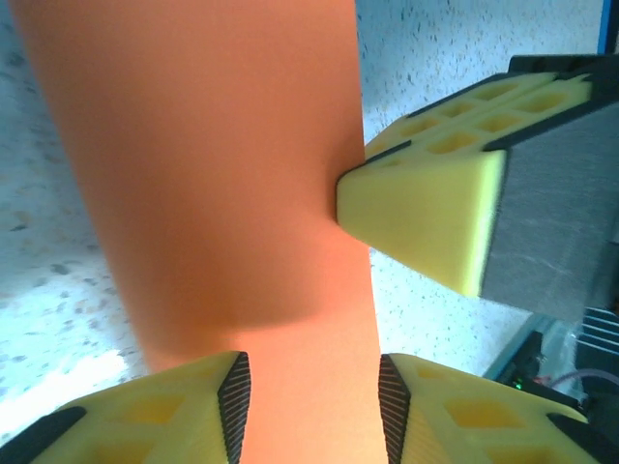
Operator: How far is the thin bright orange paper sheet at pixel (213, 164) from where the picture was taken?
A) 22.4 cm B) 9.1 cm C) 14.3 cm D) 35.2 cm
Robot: B) 9.1 cm
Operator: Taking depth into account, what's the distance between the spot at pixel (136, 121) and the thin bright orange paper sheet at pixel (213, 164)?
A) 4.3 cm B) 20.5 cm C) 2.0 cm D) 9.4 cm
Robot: C) 2.0 cm
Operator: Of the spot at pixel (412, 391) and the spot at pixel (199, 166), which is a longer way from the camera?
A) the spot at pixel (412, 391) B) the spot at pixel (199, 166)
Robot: B) the spot at pixel (199, 166)
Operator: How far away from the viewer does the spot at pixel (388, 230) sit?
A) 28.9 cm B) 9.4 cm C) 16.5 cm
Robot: B) 9.4 cm
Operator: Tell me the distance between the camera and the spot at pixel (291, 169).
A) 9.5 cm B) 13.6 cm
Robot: A) 9.5 cm
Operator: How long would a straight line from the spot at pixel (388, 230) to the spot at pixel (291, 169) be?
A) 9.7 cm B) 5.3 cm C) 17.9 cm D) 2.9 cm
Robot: D) 2.9 cm
